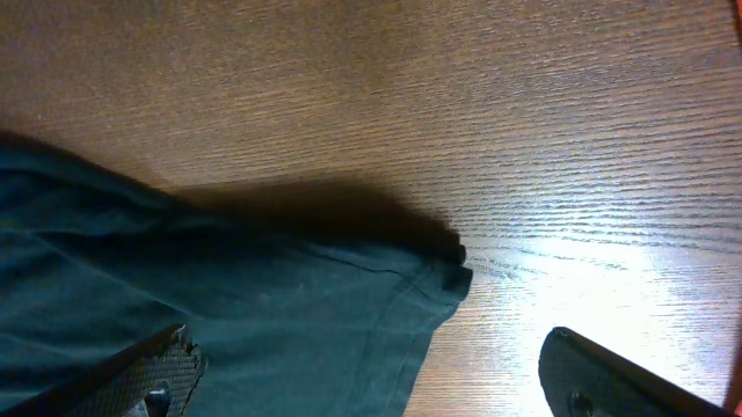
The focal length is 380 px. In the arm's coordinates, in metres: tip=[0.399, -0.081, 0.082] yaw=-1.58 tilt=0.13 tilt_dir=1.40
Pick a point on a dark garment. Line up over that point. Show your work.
Dark garment: pixel (313, 313)
Going straight down, the gripper lands at: (392, 205)
Gap right in the image ≈ -0.041 m
Gap up in the image ≈ -0.063 m
Image right, in the arm's axes = (cos(yaw), sin(yaw)) = (cos(-1.58), sin(-1.58)) = (-0.009, -1.000)
Image up, in the arm's axes = (-sin(yaw), cos(yaw)) = (1.000, -0.009)
Move = gap right * image right + gap up * image up = -0.041 * (-0.009, -1.000) + (-0.063) * (1.000, -0.009) = (-0.063, 0.042) m
Target = tip + move = (0.399, -0.081) + (-0.063, 0.042) = (0.336, -0.039) m
Distance to move = sqrt((-0.063)^2 + 0.042^2) = 0.076 m
Lined up to begin with (within 0.02 m)? 0.076 >= 0.02, so no
